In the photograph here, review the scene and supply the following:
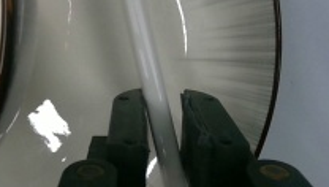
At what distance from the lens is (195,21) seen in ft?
0.395

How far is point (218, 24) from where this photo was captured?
0.118m

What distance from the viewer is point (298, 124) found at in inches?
5.69

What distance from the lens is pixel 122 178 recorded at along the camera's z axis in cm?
7.5

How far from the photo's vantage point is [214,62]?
12.2cm

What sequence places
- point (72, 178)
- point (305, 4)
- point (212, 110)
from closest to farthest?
point (72, 178)
point (212, 110)
point (305, 4)

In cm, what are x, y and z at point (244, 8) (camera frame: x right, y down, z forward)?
(2.5, -2.7, 11.4)

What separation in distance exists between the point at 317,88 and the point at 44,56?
0.107 meters

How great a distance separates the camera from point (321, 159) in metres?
0.148

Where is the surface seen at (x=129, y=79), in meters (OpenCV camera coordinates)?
(-0.014, -0.005, 0.128)

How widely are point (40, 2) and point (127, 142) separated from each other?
0.070 m

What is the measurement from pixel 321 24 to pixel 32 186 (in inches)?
5.07

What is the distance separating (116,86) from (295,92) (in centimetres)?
7.1

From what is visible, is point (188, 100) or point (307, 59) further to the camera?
point (307, 59)

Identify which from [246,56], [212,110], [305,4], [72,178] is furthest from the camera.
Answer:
[305,4]

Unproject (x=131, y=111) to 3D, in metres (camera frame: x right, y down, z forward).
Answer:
(-0.009, 0.005, 0.090)

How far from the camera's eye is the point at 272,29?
0.367 feet

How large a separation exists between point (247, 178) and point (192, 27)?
0.209ft

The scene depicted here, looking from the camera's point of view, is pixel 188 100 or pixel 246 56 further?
pixel 246 56

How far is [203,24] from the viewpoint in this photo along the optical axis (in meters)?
0.120

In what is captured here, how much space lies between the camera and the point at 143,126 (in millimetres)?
84

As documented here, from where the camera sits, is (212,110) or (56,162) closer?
(212,110)

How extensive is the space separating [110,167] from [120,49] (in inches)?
2.49
